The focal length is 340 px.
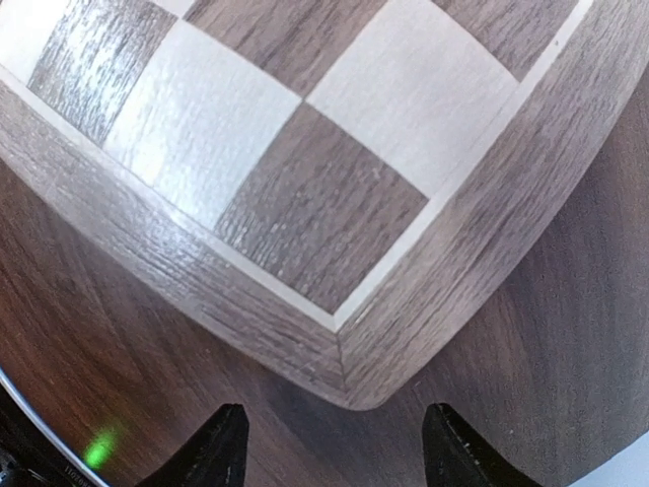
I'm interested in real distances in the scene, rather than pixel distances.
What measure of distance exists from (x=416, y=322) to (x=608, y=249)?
0.276ft

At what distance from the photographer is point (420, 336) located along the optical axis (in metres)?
0.071

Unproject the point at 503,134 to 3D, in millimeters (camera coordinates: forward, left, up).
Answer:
(59, -34, 21)

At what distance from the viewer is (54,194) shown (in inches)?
2.38

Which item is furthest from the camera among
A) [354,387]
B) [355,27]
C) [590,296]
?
[590,296]

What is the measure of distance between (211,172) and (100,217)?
0.028m

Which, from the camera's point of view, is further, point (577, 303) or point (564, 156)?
point (577, 303)

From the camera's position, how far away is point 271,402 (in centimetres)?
10.8

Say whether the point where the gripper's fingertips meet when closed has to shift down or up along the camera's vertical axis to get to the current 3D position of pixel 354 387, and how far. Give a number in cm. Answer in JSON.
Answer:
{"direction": "up", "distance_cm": 2.0}

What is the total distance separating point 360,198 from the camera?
6.2 centimetres

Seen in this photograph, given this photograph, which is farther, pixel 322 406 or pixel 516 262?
pixel 322 406

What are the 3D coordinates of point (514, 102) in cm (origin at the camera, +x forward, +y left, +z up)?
(5.7, -3.6, 2.7)

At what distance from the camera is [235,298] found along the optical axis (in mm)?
68

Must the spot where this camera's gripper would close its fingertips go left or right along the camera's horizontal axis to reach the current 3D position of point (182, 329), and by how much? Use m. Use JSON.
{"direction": "left", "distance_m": 0.048}

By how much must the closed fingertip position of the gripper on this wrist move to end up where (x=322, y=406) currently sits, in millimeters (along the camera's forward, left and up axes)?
(16, 4, -2)

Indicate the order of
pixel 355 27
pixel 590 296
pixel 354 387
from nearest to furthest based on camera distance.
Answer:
1. pixel 355 27
2. pixel 354 387
3. pixel 590 296

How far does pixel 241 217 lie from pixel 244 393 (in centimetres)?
7.2

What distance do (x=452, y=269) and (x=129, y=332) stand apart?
0.101 meters

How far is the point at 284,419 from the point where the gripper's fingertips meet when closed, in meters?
0.027

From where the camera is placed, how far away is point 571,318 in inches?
3.96

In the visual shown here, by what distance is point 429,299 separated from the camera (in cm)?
6.9

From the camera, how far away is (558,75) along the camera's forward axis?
0.055 m

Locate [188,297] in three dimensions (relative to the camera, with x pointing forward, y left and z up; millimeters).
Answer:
(68, 30, -12)

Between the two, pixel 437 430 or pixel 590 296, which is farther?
pixel 590 296

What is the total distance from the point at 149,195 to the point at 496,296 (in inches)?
3.84

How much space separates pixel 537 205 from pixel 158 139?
0.254 feet

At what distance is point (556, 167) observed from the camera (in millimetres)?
61
